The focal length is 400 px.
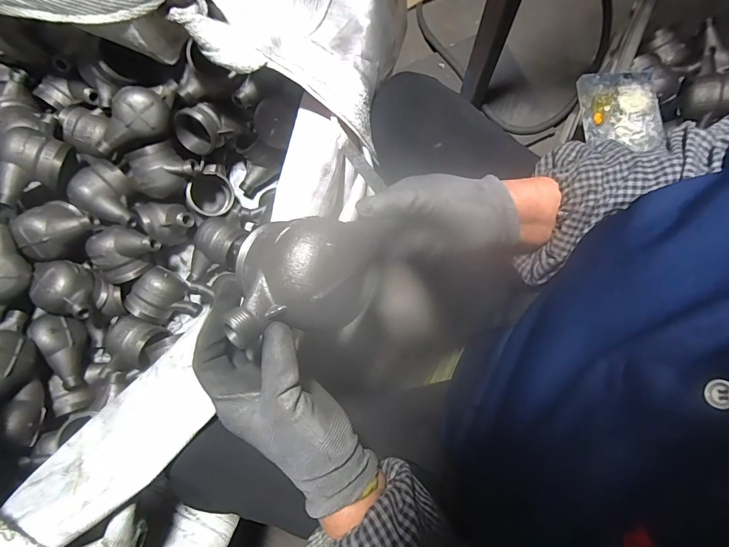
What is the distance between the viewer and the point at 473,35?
91.2cm

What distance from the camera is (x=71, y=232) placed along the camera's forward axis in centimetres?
60.4

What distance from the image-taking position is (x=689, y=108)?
70.9cm

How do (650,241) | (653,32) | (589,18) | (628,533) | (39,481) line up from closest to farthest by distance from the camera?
(628,533), (650,241), (39,481), (653,32), (589,18)

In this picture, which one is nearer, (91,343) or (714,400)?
(714,400)

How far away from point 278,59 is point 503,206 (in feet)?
1.024

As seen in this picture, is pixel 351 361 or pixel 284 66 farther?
pixel 351 361

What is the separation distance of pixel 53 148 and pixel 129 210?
12.9 cm

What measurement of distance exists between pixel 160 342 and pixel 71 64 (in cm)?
46.6

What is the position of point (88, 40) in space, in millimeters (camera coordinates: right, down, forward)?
(-409, -346, 588)

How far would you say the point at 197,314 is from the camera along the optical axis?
70.6 cm

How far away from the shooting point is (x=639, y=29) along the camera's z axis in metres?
0.637

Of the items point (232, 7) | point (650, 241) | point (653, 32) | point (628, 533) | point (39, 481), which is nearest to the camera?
point (628, 533)

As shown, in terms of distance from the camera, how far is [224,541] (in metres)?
0.507

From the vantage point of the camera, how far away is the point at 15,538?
0.336 m

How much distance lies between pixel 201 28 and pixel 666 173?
0.488 metres

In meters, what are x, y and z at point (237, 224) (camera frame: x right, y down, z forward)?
(-0.221, -0.085, 0.687)

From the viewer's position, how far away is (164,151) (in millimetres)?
637

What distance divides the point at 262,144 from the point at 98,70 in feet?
0.874

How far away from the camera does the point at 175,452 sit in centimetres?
38.3

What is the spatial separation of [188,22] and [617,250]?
49.2 centimetres

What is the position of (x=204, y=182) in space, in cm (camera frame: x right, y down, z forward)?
(-30.0, -17.0, 74.5)

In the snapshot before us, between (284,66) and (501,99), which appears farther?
(501,99)
